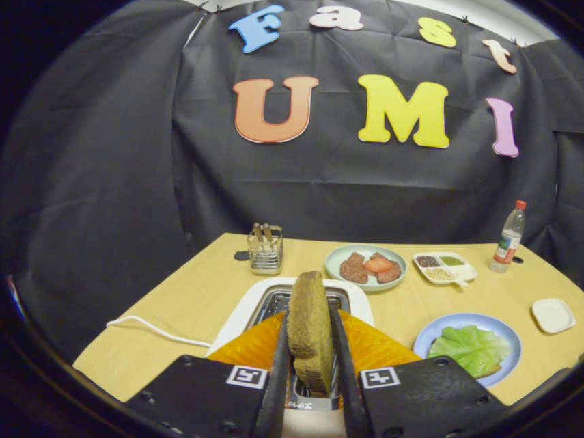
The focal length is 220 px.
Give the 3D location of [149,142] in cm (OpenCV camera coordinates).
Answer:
(-53.4, -31.0, 63.0)

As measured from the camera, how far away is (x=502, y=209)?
2.171 ft

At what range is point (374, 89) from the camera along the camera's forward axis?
643mm

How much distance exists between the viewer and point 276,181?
2.610 feet

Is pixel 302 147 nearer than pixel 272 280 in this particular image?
No

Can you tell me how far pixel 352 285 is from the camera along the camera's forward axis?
212 millimetres

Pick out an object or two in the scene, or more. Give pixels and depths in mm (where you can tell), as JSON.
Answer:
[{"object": "white toaster", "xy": [250, 304], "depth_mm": 187}, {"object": "blue plate", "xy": [508, 333]}, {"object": "green lettuce leaf", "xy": [470, 349], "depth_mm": 183}, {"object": "plastic bottle", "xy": [509, 236], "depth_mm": 363}, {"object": "small white square dish", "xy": [552, 314]}]

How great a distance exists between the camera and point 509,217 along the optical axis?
14.34 inches

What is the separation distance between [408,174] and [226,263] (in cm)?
70.6

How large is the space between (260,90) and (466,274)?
0.98m

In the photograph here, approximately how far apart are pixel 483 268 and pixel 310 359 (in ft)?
2.20

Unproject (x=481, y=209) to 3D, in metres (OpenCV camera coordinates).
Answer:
(0.815, -0.045, 0.688)

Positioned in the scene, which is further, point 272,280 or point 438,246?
point 438,246

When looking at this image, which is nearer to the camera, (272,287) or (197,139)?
(272,287)

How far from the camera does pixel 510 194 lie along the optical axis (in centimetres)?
62.9

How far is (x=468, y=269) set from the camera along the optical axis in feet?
1.42

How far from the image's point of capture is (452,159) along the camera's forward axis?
2.175 ft

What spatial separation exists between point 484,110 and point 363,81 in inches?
22.60
